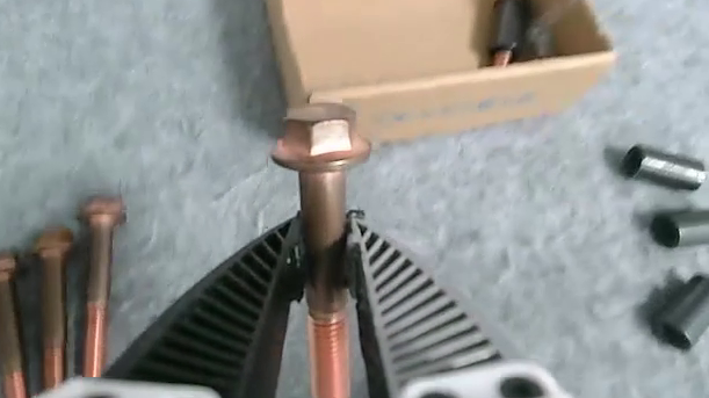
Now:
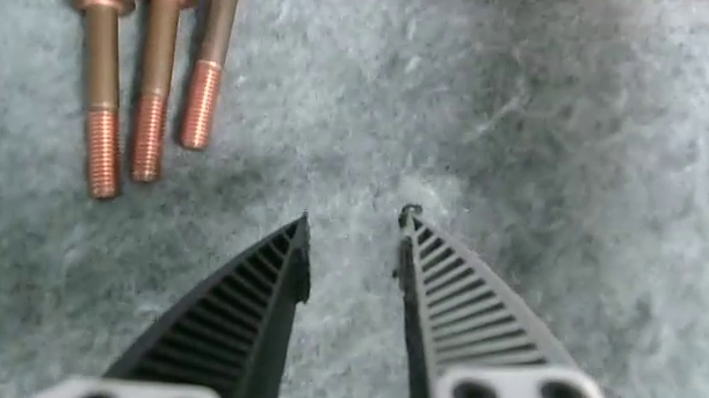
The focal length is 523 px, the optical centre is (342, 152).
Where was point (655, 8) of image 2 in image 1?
[456, 145]
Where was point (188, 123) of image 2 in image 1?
[86, 360]
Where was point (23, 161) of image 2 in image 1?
out of view
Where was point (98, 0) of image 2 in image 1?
out of view
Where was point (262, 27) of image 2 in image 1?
[138, 252]
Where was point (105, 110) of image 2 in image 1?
[15, 367]
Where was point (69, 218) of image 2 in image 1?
out of view
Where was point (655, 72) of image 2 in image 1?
[465, 201]
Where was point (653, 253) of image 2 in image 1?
hidden
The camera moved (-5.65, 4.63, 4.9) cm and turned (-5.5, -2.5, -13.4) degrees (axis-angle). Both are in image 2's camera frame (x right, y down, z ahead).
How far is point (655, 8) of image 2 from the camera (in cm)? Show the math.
Match in image 1: (456, 145)
Lens distortion: small
Corrected for the turn = (456, 145) rotated by (5.5, 2.5, 13.4) degrees = (485, 124)
Shift in x = 485 - 655 = -170 px
Pixels from centre = 485 - 342 = 143 px
Depth = (focal length · move right - pixels from centre · move ahead) / shift = (523 · (-5.65) - 143 · 4.9) / (-170) = (-2954.95 - 700.7) / (-170) = -3655.65 / (-170) = 21.5 cm
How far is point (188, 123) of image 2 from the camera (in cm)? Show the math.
Match in image 1: (86, 360)
Lens distortion: small
Corrected for the turn = (86, 360) rotated by (5.5, 2.5, 13.4) degrees = (87, 242)
Shift in y = 242 - 123 = 119 px
Pixels from centre = 242 - 152 = 90 px
Depth = (focal length · move down - pixels from centre · move ahead) / shift = (523 · 4.63 - 90 · 4.9) / 119 = (2421.49 - 441) / 119 = 1980.49 / 119 = 16.6 cm
